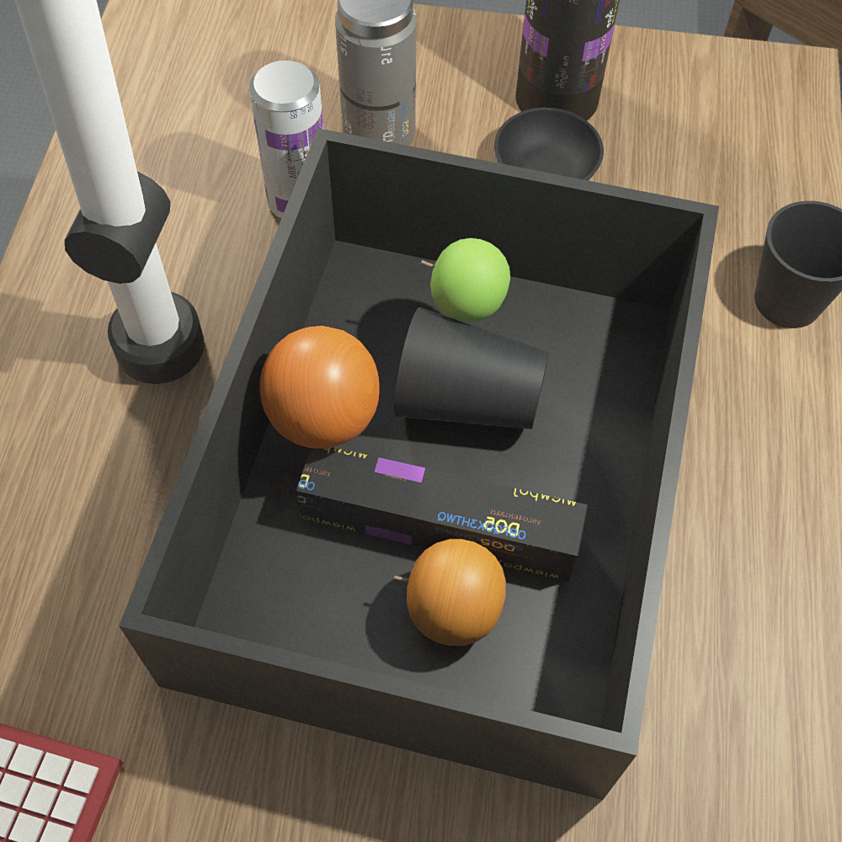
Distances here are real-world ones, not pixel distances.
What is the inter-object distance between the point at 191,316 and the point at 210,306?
49 mm

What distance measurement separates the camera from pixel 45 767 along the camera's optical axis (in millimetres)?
704

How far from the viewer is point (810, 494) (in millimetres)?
824

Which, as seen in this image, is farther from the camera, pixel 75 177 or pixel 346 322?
pixel 346 322

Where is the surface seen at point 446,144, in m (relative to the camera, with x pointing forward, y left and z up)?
(0.991, -0.023, 0.245)

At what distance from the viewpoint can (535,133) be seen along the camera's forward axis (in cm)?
98.5

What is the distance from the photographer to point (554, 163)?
97.6cm

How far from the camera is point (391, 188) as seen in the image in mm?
859

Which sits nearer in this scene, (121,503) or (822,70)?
(121,503)

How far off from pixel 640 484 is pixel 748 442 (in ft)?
0.307

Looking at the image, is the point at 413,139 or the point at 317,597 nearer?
the point at 317,597

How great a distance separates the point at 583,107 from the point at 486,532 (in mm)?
434

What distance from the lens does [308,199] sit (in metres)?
0.816

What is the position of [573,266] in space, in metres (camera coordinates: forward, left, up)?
(0.886, -0.121, 0.122)

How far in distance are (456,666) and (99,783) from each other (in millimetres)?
239

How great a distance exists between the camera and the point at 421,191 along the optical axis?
33.63 inches

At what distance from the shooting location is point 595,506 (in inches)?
32.04
